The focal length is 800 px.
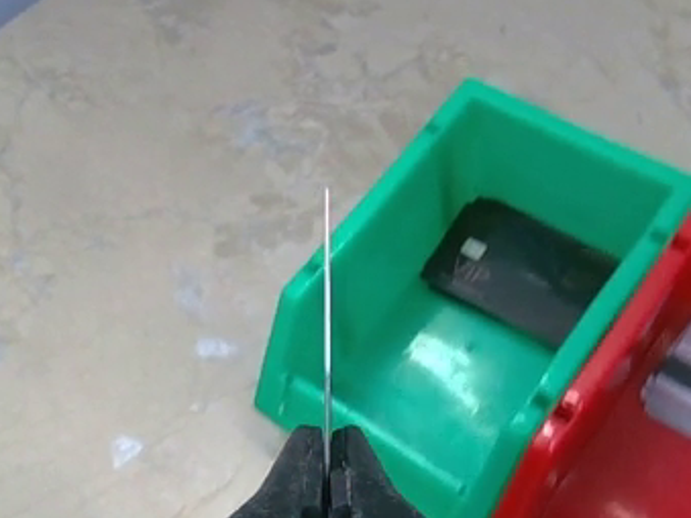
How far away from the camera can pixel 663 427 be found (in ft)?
1.19

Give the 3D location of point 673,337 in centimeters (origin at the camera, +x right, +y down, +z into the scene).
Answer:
(15.2, 3.7, 36.9)

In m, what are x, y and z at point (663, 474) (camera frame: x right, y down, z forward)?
(0.143, 0.096, 0.351)

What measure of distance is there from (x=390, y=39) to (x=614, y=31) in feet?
0.45

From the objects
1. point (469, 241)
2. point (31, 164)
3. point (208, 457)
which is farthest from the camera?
point (31, 164)

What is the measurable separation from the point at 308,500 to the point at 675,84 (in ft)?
1.44

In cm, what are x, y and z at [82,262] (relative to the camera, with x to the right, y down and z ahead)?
(-15.4, 0.2, 46.9)

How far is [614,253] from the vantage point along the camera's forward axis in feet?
1.31

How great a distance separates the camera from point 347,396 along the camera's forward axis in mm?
394

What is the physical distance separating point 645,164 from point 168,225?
0.864 ft

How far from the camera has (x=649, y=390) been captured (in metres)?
0.36

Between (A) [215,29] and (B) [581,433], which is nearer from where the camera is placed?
(B) [581,433]

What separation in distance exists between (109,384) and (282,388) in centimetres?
11.9

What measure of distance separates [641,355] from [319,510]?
11.51 inches

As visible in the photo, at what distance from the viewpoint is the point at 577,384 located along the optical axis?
0.30 meters

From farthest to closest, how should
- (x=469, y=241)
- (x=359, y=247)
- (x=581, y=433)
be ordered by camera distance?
1. (x=469, y=241)
2. (x=359, y=247)
3. (x=581, y=433)

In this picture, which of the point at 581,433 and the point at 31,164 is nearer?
the point at 581,433

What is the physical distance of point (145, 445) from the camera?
15.71 inches

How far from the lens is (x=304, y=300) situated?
344 millimetres

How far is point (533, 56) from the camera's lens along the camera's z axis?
0.50 metres

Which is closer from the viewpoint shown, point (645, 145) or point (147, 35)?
point (645, 145)

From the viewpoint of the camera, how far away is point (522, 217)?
1.389ft

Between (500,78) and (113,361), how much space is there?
0.28 m
